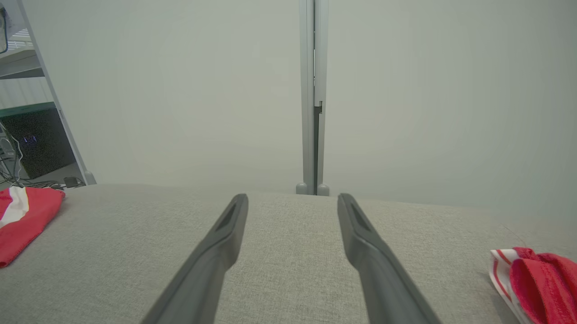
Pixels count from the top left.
- Pixel column 273, row 238 closer than pixel column 347, row 20?
(A) Yes (B) No
- (A) Yes
- Pixel column 486, row 20 closer than pixel column 162, row 58?
(A) Yes (B) No
- (A) Yes
- Pixel column 396, row 83 closer than pixel column 320, row 185?
(A) Yes (B) No
- (A) Yes
- Looking at this photo, what's the depth of pixel column 412, row 25?
(A) 303 millimetres (B) 507 millimetres
- (B) 507 millimetres
- How far do you reckon pixel column 396, row 83 is from pixel column 412, row 25?
(A) 205 millimetres (B) 128 millimetres
- (B) 128 millimetres
- How far would I have to move to get from pixel column 273, row 238 to pixel column 347, row 20 in a straight line?
(A) 303 millimetres (B) 1876 millimetres (C) 1021 millimetres (D) 556 millimetres
- (D) 556 millimetres
